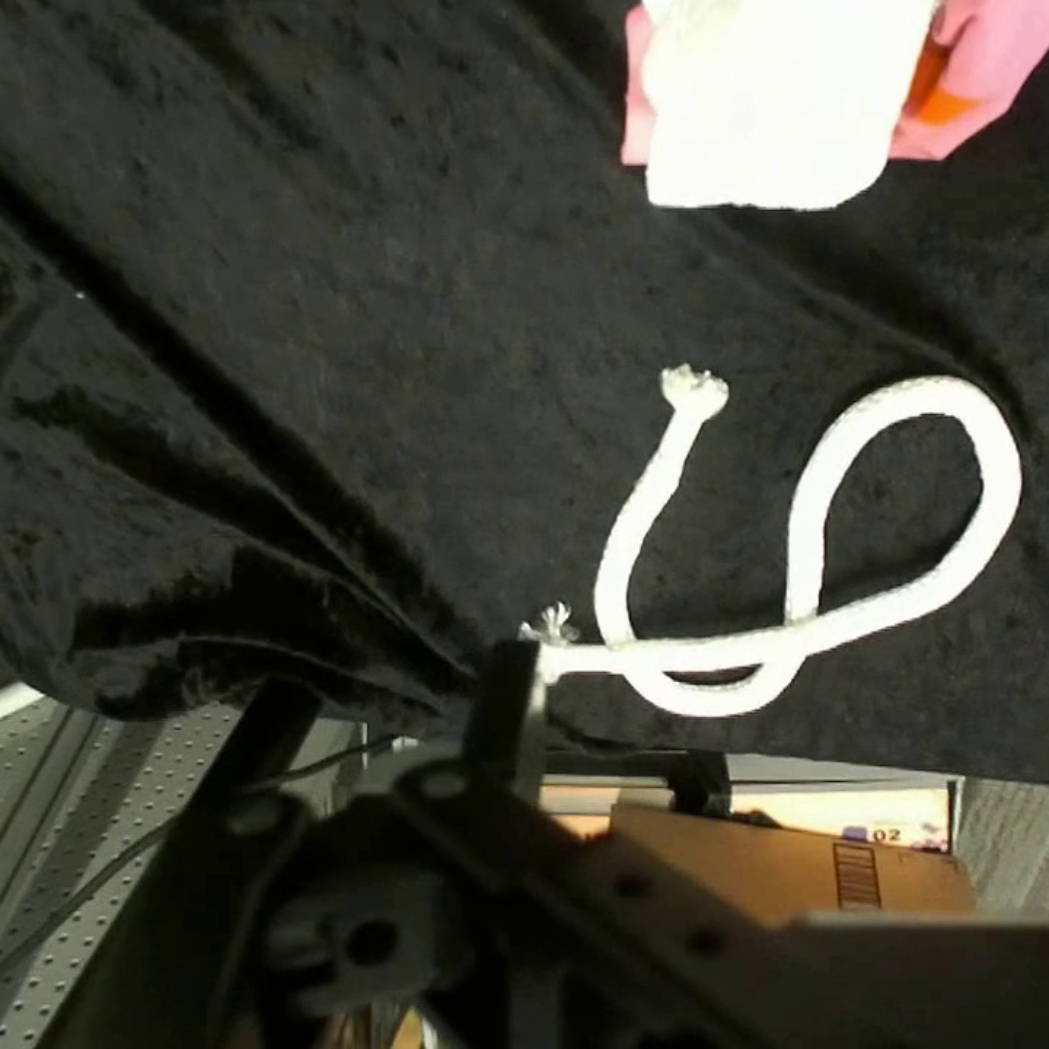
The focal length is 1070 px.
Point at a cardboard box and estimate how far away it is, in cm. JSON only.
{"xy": [784, 871], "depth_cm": 98.1}
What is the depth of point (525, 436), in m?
0.439
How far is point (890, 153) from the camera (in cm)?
31.0
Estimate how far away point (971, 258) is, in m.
0.382
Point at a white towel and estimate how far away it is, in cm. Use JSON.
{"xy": [778, 75], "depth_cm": 25.7}
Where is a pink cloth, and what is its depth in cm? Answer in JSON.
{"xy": [1006, 48], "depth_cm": 27.0}
